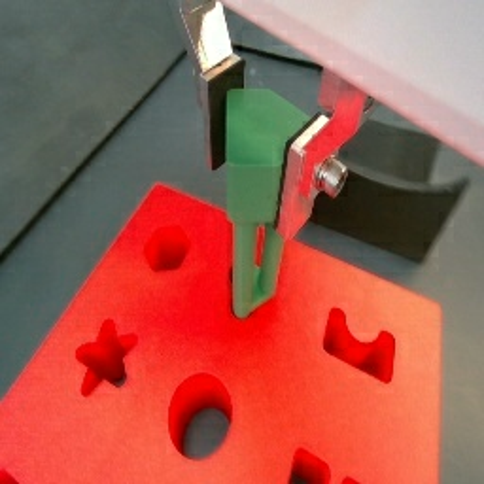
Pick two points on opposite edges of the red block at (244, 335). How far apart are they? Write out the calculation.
True size: about 25.2 cm
Edge pixels: (50, 335), (439, 335)
Size in the image = 439 - 50 = 389 px
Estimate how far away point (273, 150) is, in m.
0.118
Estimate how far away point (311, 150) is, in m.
0.114
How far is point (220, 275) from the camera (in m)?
0.213
